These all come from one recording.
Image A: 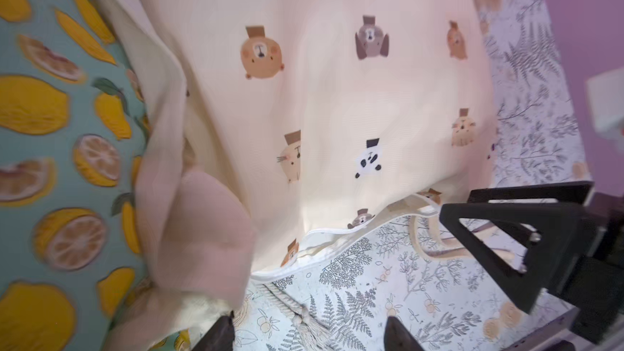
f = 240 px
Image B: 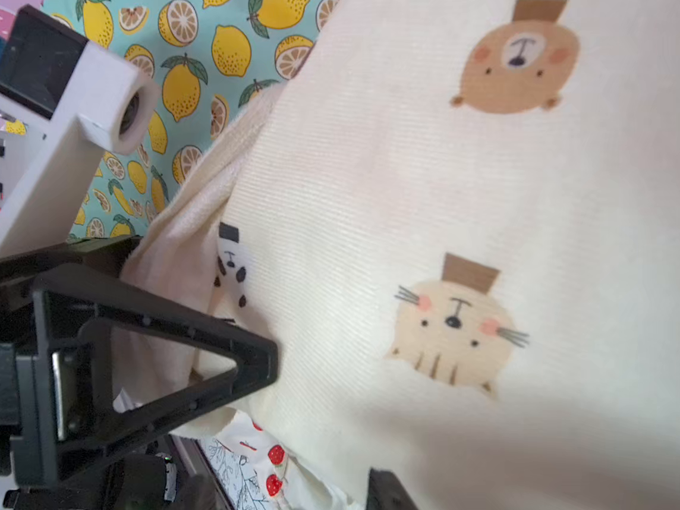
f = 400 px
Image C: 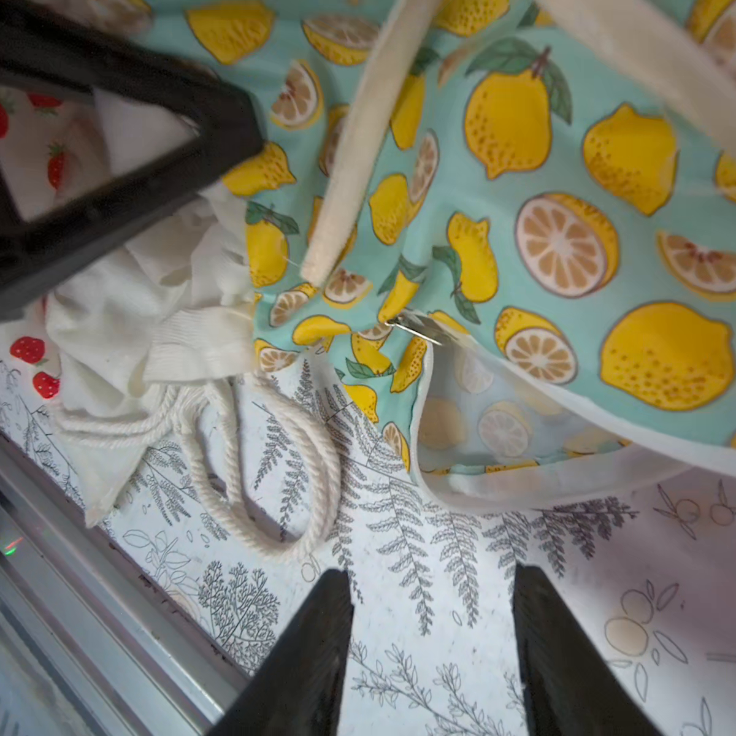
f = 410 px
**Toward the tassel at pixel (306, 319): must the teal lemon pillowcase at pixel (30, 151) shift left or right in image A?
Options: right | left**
right

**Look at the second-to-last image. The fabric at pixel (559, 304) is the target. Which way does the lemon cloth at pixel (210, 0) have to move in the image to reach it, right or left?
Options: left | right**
right

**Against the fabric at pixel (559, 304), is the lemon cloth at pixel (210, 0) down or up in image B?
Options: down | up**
up

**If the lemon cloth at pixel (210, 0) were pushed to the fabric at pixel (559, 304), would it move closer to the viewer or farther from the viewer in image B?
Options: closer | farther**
closer

